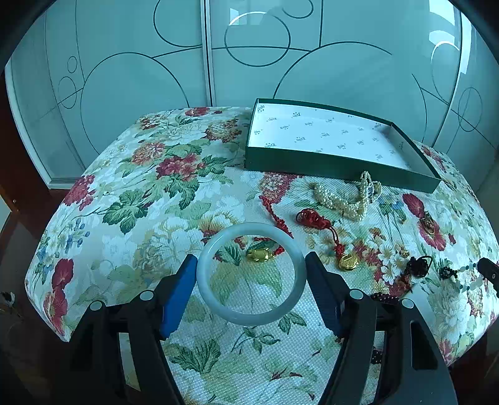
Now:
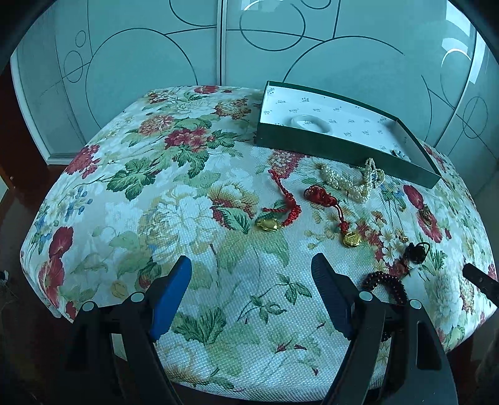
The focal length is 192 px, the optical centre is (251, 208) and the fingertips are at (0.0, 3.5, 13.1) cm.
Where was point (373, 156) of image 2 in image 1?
[368, 168]
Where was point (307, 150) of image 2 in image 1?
[299, 169]
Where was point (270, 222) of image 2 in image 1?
[261, 252]
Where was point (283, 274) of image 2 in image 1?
[276, 304]
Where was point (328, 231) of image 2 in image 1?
[322, 256]
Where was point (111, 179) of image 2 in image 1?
[106, 211]
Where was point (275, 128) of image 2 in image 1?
[264, 151]
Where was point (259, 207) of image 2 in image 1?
[249, 236]
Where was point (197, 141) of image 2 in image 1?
[188, 169]
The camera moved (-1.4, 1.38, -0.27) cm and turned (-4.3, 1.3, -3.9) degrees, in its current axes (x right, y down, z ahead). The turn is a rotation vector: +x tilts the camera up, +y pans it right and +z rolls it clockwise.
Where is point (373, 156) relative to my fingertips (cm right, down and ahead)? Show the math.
Same point in image 1: (368, 168)
Lens distortion: too large to triangulate
Depth ≈ 21.3 cm
Right of the camera ≈ 16.4 cm
Down from the camera ≈ -7.1 cm
From the fingertips = (right, down, depth) - fingertips = (16.4, -7.1, 21.3) - (0.0, 3.5, 13.1) = (16.4, -10.6, 8.2) cm
Would closing now pinch that exact spot? no
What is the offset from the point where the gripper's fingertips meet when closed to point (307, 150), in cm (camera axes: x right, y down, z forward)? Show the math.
Same point in image 1: (299, 169)
Lens distortion: small
Without the rotation = (299, 169) rotated by (4.3, -1.3, 3.9) degrees = (298, 157)
Parallax in x = 298 - 307 = -9 px, too small to triangulate
Depth ≈ 23.1 cm
Right of the camera ≈ 7.2 cm
Down from the camera ≈ -7.6 cm
From the fingertips = (right, down, depth) - fingertips = (7.2, -7.6, 23.1) - (0.0, 3.5, 13.1) = (7.2, -11.1, 10.0) cm
Would closing now pinch that exact spot? no
